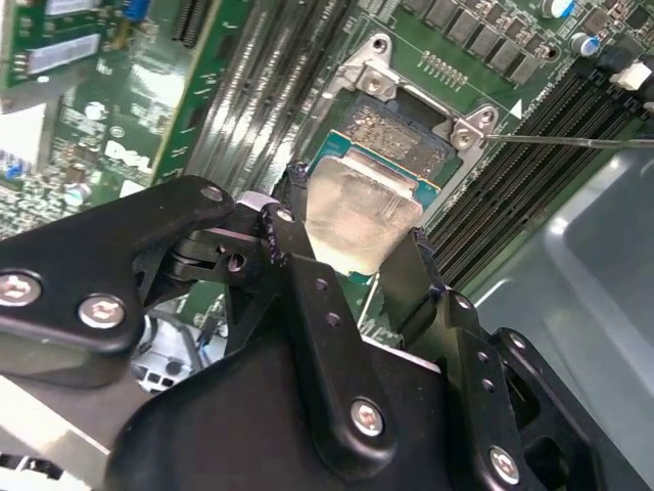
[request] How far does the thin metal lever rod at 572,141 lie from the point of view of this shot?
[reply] About 17.5 centimetres
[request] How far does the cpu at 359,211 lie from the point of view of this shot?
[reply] About 14.5 centimetres
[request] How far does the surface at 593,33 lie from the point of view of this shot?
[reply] About 15.4 centimetres
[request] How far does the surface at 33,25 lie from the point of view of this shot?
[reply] About 10.0 centimetres
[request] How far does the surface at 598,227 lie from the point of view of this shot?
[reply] About 18.2 centimetres
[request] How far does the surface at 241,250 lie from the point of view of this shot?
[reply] About 10.5 centimetres
